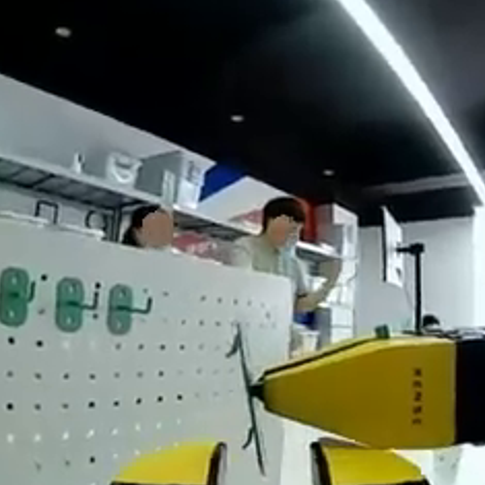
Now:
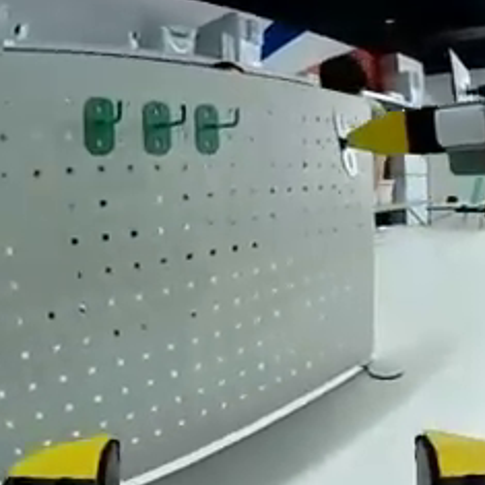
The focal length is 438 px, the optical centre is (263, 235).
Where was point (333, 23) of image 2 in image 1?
[273, 170]
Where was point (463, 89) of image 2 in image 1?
[394, 246]
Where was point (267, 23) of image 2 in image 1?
[209, 164]
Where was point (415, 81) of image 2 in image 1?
[349, 234]
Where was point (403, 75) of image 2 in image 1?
[337, 227]
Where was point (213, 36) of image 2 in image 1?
[155, 171]
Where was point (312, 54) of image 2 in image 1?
[250, 199]
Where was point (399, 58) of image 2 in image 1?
[334, 209]
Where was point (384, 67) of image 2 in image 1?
[320, 217]
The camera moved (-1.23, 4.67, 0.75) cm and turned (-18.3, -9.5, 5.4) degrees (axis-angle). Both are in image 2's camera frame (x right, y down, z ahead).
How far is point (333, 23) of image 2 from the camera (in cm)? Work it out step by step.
Same point in image 1: (273, 170)
Lens distortion: too large to triangulate
Depth by eye ~ 402.5 cm
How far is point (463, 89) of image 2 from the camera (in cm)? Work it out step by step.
Same point in image 1: (394, 246)
Lens distortion: too large to triangulate
Depth by eye ~ 202.4 cm
